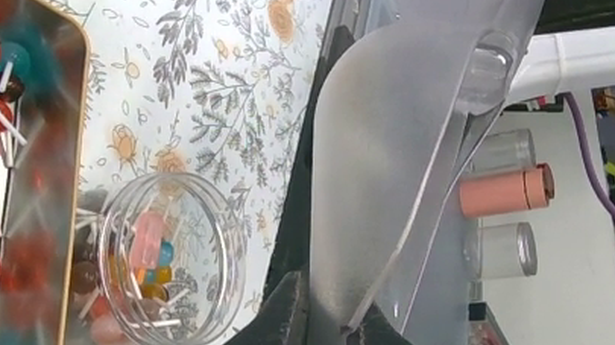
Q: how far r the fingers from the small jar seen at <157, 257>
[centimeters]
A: 18 cm
